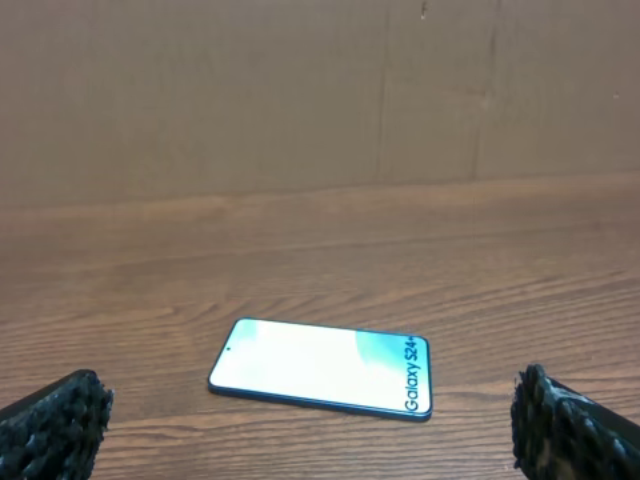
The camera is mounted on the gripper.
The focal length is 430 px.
Q1. Need depth of the spot at pixel [158, 206] from the camera. (Unit: cm) Roughly is fine. Digits only.
A1. 58

Q2. Which one is more distant from the lens: the spot at pixel [115, 330] or the spot at pixel [330, 164]?
A2. spot at pixel [330, 164]

Q3. Between the spot at pixel [330, 164] and the spot at pixel [158, 206], what's the distance? (Unit: cm) Roughly is fine. Digits only.
A3. 24

Q4. How far is the spot at pixel [156, 344] from me, looking through this camera? (Unit: cm) Roughly is fine. Digits only.
A4. 35

Q5. how far away is the spot at pixel [267, 308] from the camera in this shot
(Unit: cm) Roughly is fine. Digits only.
A5. 39

Q6. How far is the spot at pixel [115, 330] located from the spot at pixel [267, 308]? (Unit: cm) Roughly is fine. Digits only.
A6. 13

